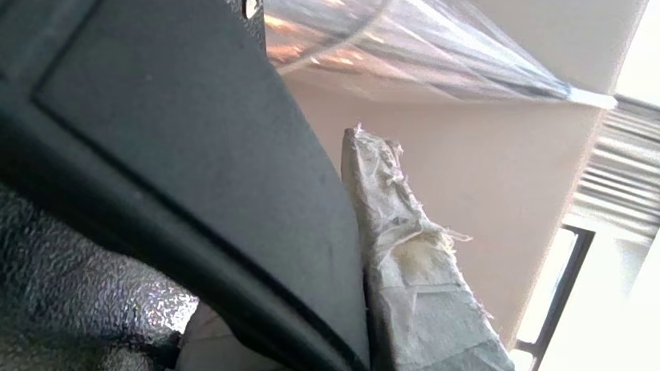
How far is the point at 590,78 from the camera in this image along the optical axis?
52.7 centimetres

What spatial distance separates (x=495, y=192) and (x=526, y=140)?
6.0 cm

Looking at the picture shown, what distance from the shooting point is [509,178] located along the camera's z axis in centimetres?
54.4

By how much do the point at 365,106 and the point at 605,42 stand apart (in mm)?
236

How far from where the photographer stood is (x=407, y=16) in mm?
445

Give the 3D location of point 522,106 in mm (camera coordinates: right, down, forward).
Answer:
(188, -79, 530)

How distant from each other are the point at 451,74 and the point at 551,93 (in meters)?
0.104

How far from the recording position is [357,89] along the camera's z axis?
50.5cm

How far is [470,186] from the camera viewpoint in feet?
1.785

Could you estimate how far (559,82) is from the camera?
0.523 m

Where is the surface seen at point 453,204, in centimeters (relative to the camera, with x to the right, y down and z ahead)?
(12.5, 1.9, 54.7)

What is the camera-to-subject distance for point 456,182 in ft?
1.780

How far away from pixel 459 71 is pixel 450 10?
5.7cm

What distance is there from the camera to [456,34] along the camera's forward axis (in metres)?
0.484

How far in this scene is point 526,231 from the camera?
55.7 cm

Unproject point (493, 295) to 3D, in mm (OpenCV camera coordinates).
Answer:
(170, 115, 566)
